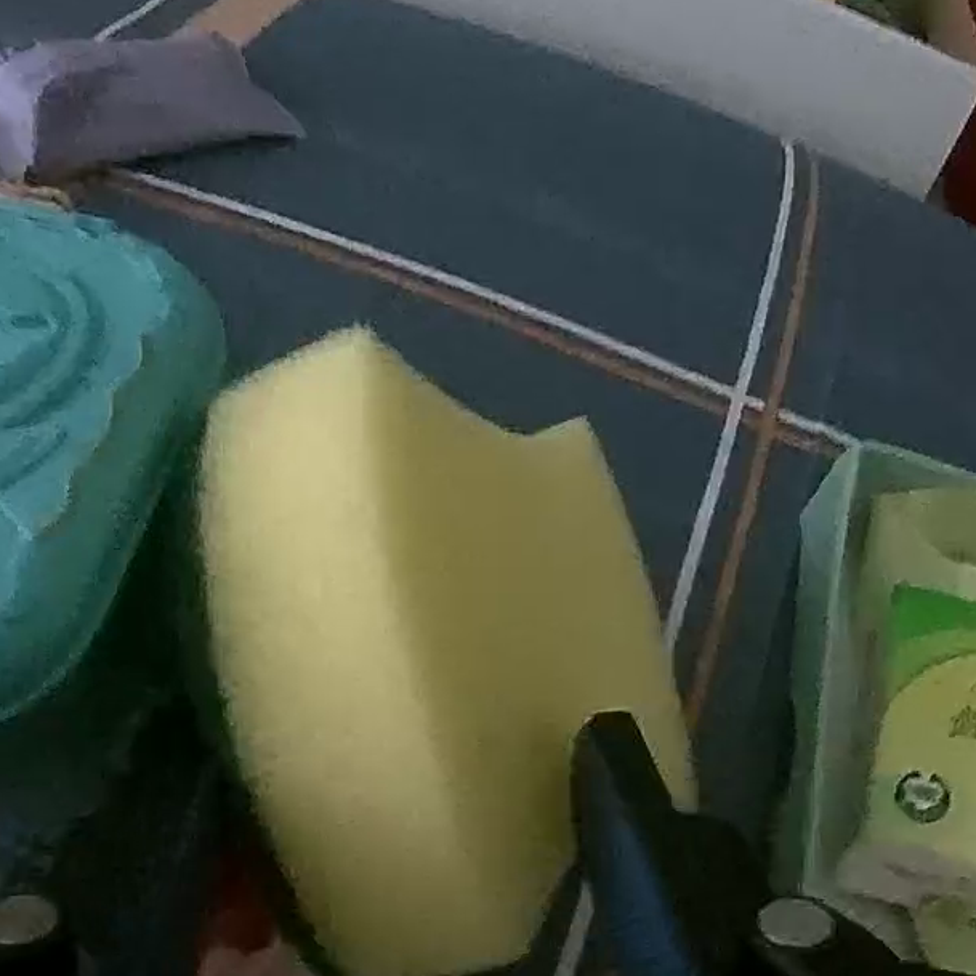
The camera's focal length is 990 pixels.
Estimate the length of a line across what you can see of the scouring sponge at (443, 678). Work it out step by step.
Actual span ≈ 7.6 cm
Opposite edges: (350, 330), (518, 955)
Span in pixels = √((518 − 350)² + (955 − 330)²) = 647 px
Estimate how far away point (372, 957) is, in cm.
10.5
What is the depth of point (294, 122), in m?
0.292
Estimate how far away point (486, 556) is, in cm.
11.9
